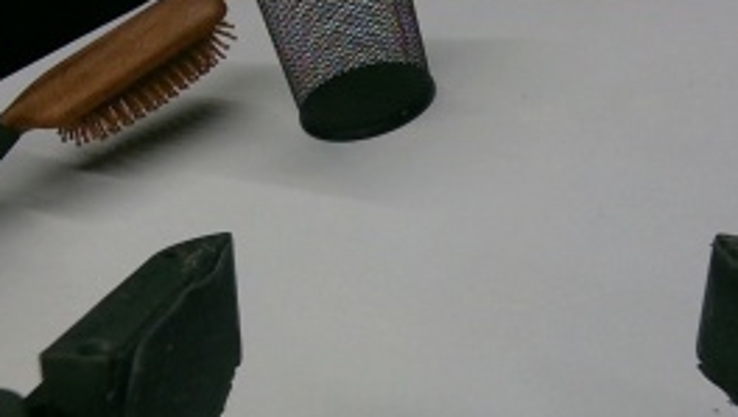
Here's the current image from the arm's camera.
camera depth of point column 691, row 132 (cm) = 27
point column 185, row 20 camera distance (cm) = 36
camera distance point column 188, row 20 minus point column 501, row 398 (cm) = 17
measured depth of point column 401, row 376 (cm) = 21
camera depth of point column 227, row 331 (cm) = 9
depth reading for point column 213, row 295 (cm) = 8
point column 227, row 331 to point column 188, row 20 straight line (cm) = 31
